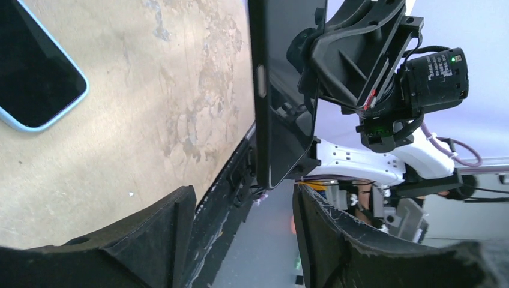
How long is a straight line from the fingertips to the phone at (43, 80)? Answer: 0.201 metres
